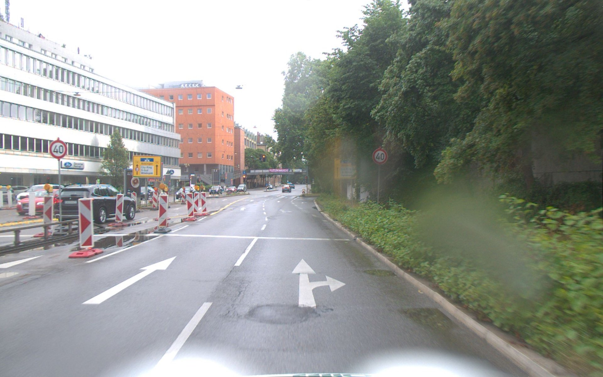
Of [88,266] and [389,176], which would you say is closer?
[88,266]

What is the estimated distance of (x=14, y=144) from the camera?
192ft

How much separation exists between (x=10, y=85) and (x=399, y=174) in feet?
190

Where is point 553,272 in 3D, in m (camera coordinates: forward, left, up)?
(5.04, -2.45, -0.83)

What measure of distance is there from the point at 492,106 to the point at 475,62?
7.25 feet

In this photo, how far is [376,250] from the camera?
12804 millimetres

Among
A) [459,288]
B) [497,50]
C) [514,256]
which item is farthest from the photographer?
[497,50]

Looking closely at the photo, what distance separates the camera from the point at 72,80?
7511 cm

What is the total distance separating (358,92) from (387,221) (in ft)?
42.9

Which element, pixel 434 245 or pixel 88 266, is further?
pixel 88 266

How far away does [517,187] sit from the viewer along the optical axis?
56.8 feet

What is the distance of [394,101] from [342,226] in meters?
8.16

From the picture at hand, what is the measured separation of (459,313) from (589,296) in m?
2.34

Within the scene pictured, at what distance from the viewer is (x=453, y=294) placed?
275 inches

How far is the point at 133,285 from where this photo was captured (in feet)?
26.2

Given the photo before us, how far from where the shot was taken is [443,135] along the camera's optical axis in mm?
16309

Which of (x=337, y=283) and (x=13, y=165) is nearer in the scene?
(x=337, y=283)

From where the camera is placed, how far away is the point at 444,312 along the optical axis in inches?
289

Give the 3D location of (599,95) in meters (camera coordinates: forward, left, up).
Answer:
(9.01, -5.21, 1.53)

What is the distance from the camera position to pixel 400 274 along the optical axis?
971 cm

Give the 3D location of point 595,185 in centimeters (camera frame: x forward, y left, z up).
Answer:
(1480, -845, 0)

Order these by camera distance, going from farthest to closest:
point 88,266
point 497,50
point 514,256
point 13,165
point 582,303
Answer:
point 13,165
point 88,266
point 497,50
point 514,256
point 582,303

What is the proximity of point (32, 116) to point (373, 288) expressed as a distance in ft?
227
